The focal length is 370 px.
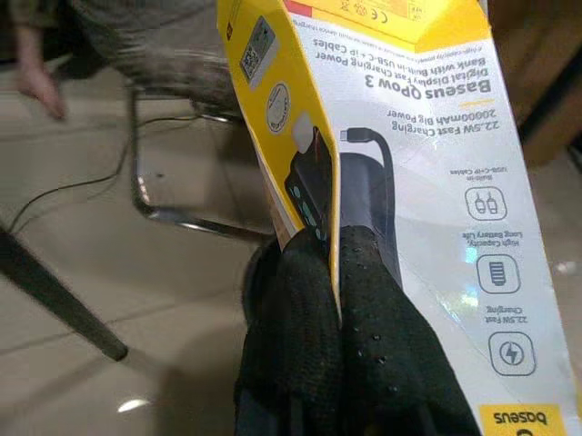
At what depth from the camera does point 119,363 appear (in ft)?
2.115

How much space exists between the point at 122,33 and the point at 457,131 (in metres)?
0.503

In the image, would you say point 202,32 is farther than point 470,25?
Yes

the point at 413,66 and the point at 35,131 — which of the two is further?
the point at 35,131

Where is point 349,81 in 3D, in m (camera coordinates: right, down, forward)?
(0.019, -0.046, 0.124)

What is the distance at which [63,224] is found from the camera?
0.792 metres

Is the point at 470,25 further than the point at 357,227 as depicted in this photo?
Yes

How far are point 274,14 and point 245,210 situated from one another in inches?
30.28

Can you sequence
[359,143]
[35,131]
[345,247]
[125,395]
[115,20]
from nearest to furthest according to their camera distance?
[345,247]
[359,143]
[115,20]
[125,395]
[35,131]

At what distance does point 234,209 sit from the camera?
86.0 cm

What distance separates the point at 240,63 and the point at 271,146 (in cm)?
3.3

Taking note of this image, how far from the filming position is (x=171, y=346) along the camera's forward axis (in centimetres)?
67.5

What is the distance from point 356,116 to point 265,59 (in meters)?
0.034

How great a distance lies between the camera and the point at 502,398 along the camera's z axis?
0.101m

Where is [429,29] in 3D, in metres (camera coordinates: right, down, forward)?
(0.053, -0.074, 0.142)

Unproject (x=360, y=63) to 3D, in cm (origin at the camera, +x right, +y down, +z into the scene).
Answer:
(2.3, -5.4, 12.8)

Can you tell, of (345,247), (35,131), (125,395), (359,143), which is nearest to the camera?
(345,247)

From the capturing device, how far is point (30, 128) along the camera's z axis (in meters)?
0.905

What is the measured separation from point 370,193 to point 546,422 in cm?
7.8

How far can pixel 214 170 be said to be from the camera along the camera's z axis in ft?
2.987

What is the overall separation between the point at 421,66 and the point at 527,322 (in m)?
0.096

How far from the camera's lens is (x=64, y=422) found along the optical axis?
587 millimetres

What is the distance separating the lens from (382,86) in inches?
5.11
